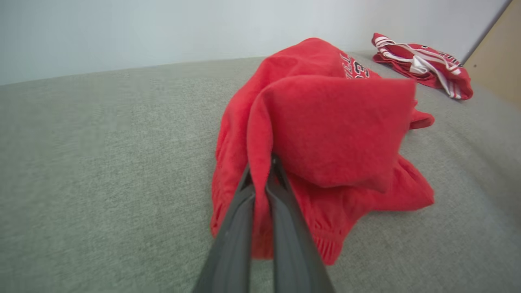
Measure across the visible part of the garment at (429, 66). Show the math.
Actual size: about 18.0 cm
Edges: (371, 40), (470, 85)
Size in pixels = sqrt((470 - 371)^2 + (85 - 40)^2) = 109 px
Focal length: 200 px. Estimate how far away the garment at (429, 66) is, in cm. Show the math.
Distance = focal length * actual size / size in pixels = 200 * 18.0 / 109 = 33.0 cm
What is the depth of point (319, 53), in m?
0.17
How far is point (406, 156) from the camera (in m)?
0.19
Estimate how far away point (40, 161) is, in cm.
14.0
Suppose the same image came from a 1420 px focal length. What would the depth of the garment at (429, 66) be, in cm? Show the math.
Distance = focal length * actual size / size in pixels = 1420 * 18.0 / 109 = 234.5 cm
